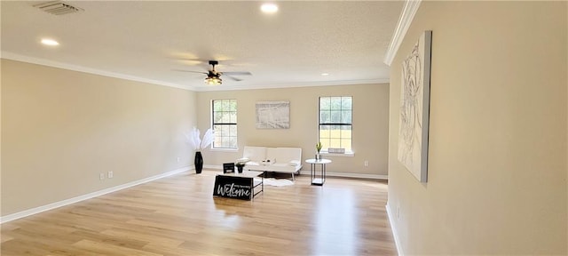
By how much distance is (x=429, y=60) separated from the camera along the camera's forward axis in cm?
169

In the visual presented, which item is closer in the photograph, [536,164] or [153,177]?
[536,164]

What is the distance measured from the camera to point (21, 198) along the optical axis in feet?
12.7

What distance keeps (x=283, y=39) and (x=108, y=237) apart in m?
3.01

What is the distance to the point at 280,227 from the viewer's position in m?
3.45

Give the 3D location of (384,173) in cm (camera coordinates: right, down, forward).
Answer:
(230, 104, 629)

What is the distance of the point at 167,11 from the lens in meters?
2.26

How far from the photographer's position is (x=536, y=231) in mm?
703

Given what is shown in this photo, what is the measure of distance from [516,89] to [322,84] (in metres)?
5.82

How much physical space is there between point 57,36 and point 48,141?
2.10 metres

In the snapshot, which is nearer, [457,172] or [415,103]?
[457,172]

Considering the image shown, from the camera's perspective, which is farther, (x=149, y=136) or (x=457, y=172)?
(x=149, y=136)

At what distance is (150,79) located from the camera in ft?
19.6

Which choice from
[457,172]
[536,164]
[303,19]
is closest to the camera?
[536,164]

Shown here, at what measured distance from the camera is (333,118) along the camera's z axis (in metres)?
6.63

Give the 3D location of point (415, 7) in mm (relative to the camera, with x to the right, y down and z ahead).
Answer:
(977, -891, 2041)

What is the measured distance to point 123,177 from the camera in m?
5.48

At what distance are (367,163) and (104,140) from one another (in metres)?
5.44

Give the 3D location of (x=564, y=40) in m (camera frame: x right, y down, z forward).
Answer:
(0.62, -0.19, 0.60)

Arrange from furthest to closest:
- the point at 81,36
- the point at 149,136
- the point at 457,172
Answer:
the point at 149,136, the point at 81,36, the point at 457,172

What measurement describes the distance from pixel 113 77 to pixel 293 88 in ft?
12.5

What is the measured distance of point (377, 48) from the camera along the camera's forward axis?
11.2 feet

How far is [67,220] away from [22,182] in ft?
3.12
